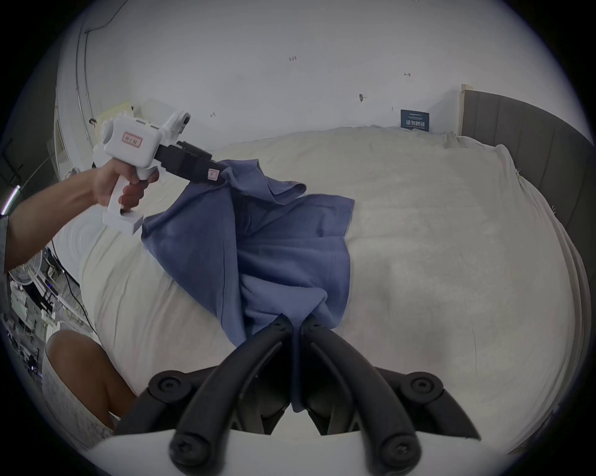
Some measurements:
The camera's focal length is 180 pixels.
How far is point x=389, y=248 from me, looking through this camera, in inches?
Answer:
8.3 inches.
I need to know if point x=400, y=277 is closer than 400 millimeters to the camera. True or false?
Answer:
True.
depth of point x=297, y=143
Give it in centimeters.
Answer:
64.5 centimeters.
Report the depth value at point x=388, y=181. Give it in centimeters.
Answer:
32.2 centimeters.
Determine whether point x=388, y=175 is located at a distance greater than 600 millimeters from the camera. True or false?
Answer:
False.
